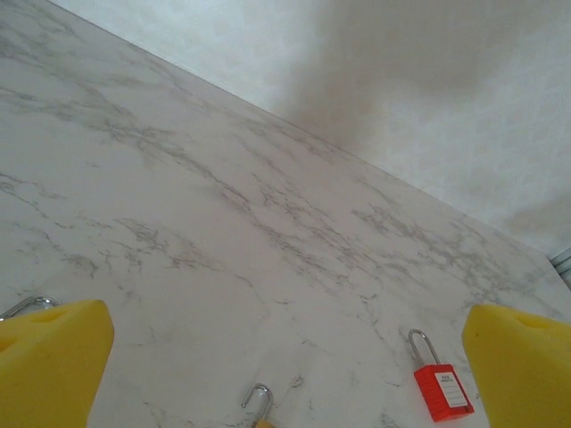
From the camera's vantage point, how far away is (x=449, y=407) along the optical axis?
310 millimetres

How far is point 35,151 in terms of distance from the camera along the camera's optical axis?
307 millimetres

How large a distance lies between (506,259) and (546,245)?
197 millimetres

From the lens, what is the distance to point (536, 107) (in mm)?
560

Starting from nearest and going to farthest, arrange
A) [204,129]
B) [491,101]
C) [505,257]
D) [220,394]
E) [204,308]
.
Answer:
[220,394]
[204,308]
[204,129]
[491,101]
[505,257]

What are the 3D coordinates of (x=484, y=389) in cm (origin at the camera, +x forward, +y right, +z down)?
(8.7, 5.0, 4.5)

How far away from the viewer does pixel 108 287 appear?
10.09 inches

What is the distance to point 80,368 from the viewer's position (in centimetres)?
8.4

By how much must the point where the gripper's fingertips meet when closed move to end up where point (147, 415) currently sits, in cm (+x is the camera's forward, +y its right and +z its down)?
(11.9, -8.6, 9.6)

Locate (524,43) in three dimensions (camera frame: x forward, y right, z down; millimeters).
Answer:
(497, 345, -244)

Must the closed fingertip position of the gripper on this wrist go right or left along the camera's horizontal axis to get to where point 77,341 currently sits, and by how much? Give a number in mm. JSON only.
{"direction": "left", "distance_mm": 50}

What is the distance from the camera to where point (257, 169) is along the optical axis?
45.6 cm

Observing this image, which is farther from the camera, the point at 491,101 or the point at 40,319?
the point at 491,101

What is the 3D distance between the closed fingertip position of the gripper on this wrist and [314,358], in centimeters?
23.0

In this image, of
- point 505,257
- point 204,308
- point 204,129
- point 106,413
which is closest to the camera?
point 106,413

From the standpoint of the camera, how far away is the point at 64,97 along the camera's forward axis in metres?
0.371

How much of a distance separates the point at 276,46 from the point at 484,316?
1.683ft

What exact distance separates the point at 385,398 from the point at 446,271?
0.874 ft

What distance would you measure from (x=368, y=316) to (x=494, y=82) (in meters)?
0.426

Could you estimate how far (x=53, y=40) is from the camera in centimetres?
43.1

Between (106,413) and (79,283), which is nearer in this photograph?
(106,413)

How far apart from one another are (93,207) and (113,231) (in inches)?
1.16

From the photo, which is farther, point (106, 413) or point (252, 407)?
point (252, 407)

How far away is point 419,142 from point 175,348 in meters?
0.530

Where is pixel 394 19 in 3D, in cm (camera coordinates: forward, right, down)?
(48.5, 15.5, -27.1)

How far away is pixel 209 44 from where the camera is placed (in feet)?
1.704

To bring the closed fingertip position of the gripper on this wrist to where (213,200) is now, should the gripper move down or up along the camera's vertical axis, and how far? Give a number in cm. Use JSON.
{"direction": "up", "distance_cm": 4.3}
